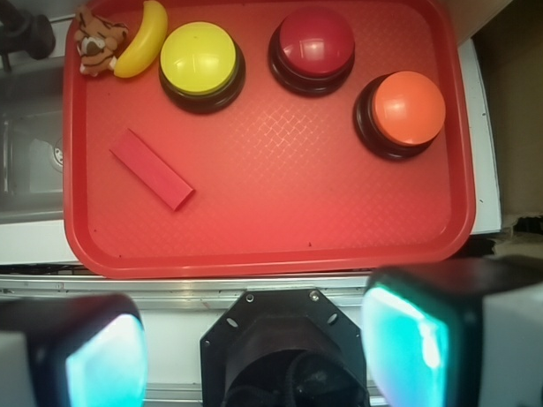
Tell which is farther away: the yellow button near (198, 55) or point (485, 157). Point (485, 157), by depth.
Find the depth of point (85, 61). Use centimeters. Around 26.9 cm.
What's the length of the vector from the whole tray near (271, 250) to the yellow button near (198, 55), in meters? ~0.194 m
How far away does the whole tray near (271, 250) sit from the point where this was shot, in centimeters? It's about 28.9 cm away.
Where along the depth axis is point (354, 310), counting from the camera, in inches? I'd estimate 11.1 in.
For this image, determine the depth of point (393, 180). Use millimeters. Maybe 300 mm.
